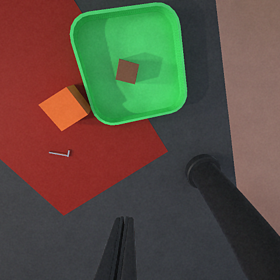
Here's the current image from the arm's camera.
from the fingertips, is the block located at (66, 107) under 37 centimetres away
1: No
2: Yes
2

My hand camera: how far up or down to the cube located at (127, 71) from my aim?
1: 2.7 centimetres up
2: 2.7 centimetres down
1

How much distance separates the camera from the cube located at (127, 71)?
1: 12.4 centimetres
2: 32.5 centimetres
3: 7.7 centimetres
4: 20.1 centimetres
2

